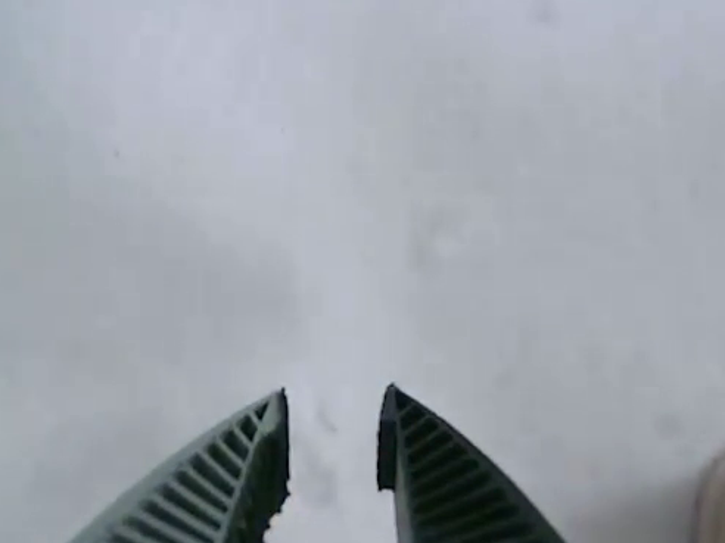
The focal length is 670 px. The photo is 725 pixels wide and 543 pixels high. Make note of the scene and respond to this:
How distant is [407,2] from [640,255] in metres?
0.077

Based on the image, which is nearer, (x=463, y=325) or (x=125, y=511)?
(x=125, y=511)

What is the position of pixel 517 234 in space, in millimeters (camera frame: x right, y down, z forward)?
(35, -8, 154)

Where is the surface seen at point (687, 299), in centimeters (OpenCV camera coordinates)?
(7.4, 0.6, 15.9)

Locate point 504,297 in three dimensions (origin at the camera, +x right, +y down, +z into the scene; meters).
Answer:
(0.032, 0.006, 0.154)

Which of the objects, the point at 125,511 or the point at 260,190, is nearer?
the point at 125,511

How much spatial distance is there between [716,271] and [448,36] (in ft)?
0.267

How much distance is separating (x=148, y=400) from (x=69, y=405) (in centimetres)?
1.7

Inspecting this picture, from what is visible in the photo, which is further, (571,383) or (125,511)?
(571,383)

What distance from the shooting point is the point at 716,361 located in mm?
160

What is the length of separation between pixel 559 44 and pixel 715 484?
0.106m

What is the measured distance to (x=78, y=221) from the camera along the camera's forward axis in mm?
141

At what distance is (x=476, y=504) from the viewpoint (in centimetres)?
9.9

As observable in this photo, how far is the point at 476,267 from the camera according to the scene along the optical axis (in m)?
0.153

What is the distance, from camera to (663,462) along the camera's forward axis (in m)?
0.159

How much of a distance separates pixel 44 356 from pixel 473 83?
0.112 m

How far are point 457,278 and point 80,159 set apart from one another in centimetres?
8.7

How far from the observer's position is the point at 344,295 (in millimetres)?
149

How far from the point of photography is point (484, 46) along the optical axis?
0.503 ft

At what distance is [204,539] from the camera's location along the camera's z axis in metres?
0.092

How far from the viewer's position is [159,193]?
0.143m
